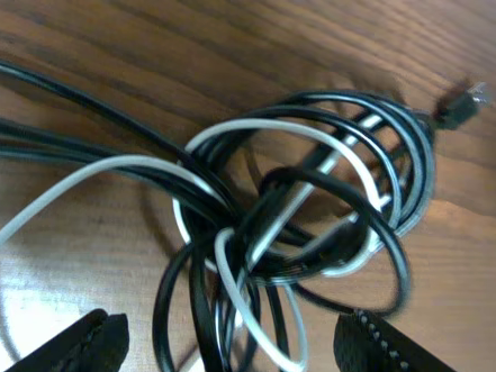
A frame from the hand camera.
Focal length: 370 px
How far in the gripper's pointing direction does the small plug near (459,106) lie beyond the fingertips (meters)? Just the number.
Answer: 0.137
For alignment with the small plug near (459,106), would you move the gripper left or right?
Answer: right
